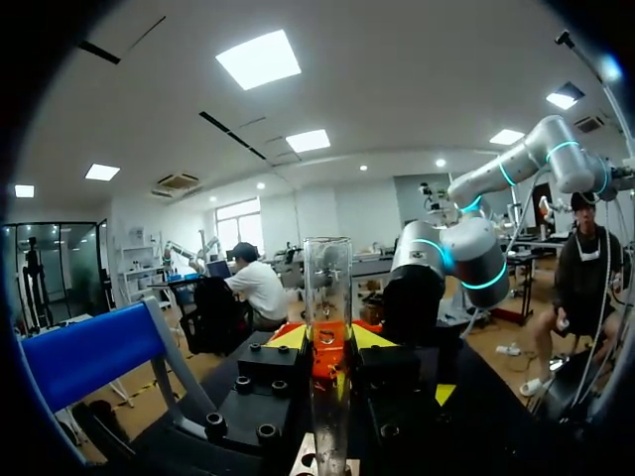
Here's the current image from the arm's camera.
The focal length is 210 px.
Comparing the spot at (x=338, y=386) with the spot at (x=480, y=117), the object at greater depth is the spot at (x=480, y=117).
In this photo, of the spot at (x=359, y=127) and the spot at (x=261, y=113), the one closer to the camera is the spot at (x=261, y=113).
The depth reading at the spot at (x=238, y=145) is 2.6 m.
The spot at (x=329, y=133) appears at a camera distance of 2.8 m.
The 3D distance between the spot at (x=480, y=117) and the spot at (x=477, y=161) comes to 2.1 m.
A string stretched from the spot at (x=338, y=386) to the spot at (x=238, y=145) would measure 3.3 m.
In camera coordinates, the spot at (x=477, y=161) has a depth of 3.8 m.
